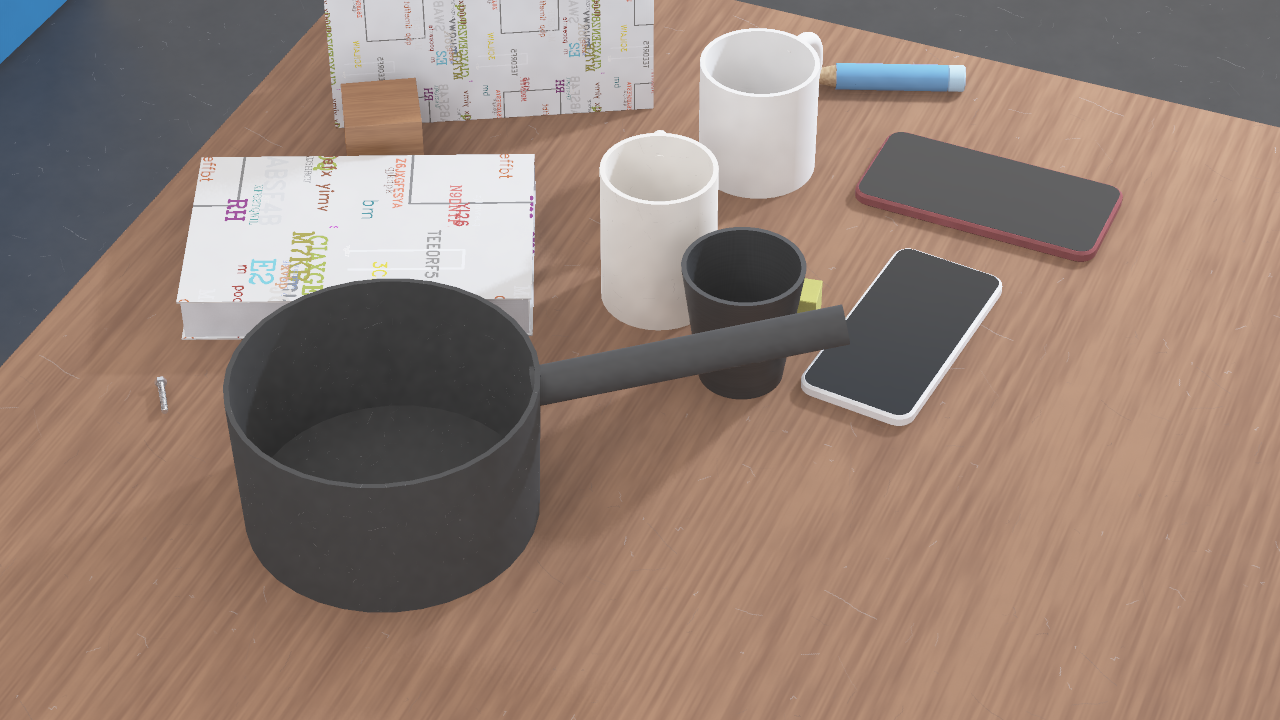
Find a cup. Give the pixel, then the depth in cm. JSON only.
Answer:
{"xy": [742, 279], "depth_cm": 158.5}

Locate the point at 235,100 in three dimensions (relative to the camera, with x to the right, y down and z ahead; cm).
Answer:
(-46.2, -29.7, 308.2)

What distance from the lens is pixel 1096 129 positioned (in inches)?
69.94

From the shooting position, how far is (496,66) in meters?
1.758

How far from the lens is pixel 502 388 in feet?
4.990

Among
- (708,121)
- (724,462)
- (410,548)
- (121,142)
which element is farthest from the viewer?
(121,142)

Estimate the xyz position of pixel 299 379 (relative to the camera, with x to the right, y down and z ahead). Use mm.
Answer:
(-193, 11, 1525)

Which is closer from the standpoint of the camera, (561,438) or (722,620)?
(722,620)

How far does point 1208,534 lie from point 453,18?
0.587 m

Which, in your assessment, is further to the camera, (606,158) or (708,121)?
(708,121)

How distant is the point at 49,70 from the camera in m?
3.127

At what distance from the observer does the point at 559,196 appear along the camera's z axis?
5.649 feet

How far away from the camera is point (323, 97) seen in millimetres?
1803

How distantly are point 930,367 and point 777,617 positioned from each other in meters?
0.217

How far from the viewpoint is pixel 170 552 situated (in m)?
1.481

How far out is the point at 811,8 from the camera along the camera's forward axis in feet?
10.577

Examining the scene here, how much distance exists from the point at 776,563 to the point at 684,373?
119 millimetres

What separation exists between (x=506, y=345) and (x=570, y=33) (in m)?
0.324
